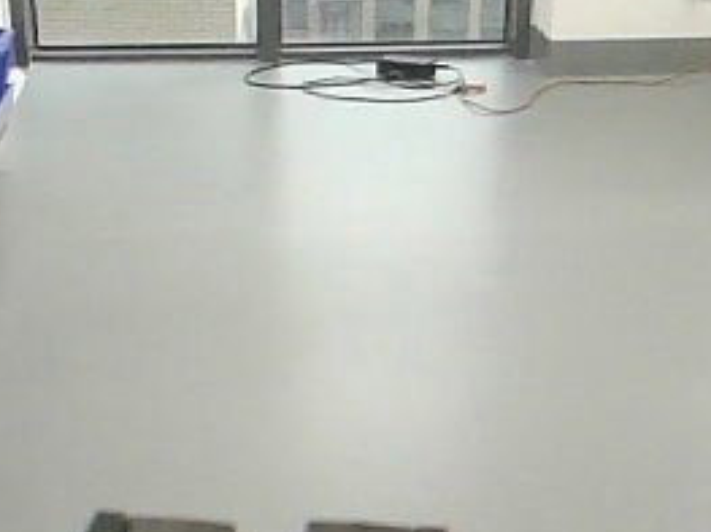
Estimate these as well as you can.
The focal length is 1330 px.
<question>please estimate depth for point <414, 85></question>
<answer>Somewhere near 3.97 metres.</answer>
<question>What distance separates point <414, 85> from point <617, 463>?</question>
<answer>Approximately 2.18 metres.</answer>
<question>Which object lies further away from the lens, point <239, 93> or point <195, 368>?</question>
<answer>Point <239, 93>.</answer>
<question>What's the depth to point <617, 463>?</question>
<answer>Looks like 1.96 metres.</answer>
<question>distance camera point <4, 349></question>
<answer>2.29 metres or so.</answer>
